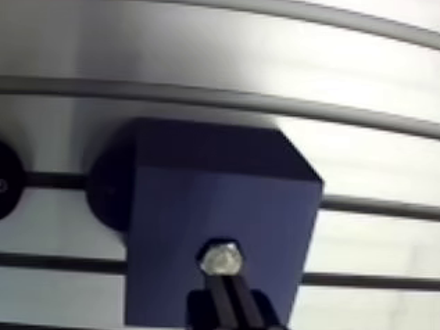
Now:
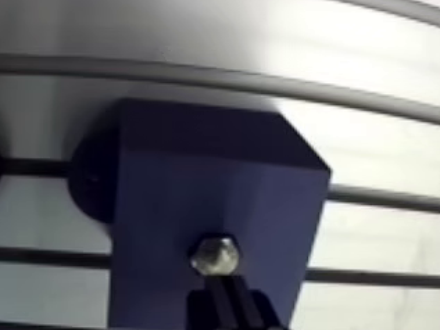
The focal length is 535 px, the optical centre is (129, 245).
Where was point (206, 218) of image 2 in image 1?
[211, 225]
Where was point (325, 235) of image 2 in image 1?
[320, 241]
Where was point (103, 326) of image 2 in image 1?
[120, 327]
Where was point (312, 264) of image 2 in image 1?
[308, 268]
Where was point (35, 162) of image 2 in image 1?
[56, 176]
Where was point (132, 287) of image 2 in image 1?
[146, 288]
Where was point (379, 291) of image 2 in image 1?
[375, 294]
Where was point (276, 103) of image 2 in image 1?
[276, 120]
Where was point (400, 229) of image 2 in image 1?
[393, 235]
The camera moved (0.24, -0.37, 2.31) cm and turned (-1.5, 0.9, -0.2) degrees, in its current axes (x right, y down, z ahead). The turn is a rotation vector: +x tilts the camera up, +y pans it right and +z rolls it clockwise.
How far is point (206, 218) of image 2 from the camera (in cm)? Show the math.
Match in image 1: (211, 225)
Lens distortion: small
Without the rotation = (211, 225) rotated by (1.5, -0.9, 0.2) degrees = (203, 211)
Parallax in y = 211 - 218 = -7 px, too small to triangulate
Depth by eye ~ 18.6 cm
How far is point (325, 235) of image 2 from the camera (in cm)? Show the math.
Match in image 1: (320, 241)
Lens distortion: too large to triangulate
Depth by eye ~ 26.9 cm
